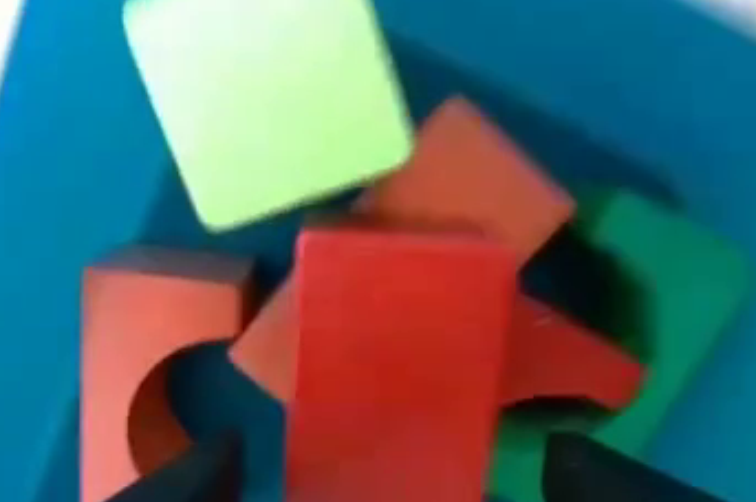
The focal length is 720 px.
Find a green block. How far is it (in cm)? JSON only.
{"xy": [263, 58], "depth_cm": 8.5}
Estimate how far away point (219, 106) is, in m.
0.09
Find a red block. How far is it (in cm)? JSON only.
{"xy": [404, 293], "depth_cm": 10.0}
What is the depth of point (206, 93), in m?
0.09
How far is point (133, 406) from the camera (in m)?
0.13
